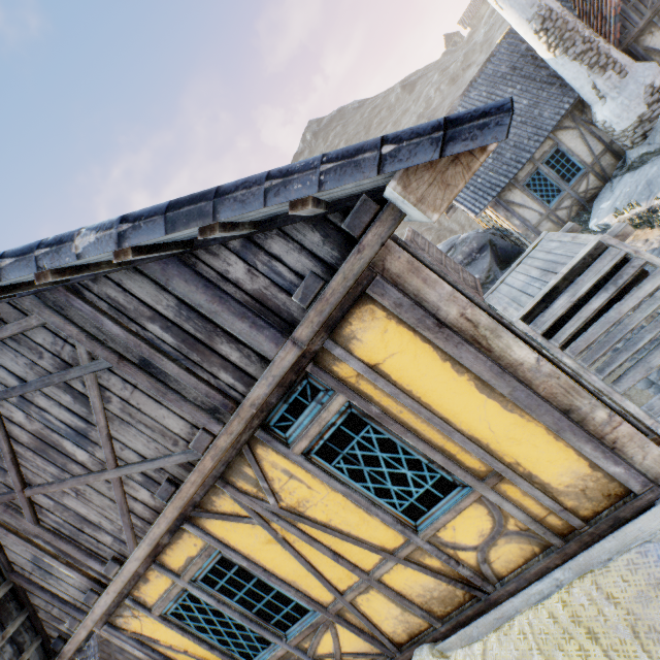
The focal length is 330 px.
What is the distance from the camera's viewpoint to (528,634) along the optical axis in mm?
2615

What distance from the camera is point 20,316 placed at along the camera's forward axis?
252 cm

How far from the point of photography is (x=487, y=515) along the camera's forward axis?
288 centimetres

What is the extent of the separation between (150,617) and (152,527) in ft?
6.43

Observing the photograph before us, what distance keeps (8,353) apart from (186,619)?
3.55m

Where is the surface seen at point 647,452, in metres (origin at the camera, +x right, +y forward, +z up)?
(2.45, 2.55, -0.94)

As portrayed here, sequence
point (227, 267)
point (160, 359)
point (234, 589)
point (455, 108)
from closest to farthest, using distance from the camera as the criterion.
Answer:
point (227, 267) < point (160, 359) < point (234, 589) < point (455, 108)

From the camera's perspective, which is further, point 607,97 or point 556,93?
point 556,93

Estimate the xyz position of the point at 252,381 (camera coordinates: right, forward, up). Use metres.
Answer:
(-0.58, 2.45, -0.38)

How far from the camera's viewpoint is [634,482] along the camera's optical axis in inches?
101

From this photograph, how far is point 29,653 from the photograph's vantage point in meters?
3.70

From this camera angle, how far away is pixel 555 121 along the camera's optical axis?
10758 mm

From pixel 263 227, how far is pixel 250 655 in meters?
4.94

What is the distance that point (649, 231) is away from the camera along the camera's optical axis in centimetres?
868

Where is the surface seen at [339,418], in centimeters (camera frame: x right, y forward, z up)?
(8, 275, -74)

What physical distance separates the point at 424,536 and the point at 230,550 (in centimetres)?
194

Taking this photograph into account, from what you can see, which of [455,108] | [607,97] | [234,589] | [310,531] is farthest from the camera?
[455,108]

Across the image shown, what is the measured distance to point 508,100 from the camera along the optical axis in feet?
3.97

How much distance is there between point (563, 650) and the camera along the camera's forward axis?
2383mm

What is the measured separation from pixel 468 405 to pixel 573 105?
44.3 feet

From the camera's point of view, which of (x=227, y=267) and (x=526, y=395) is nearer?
(x=227, y=267)

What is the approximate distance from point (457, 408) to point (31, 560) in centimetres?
459

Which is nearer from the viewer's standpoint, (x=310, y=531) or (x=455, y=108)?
(x=310, y=531)
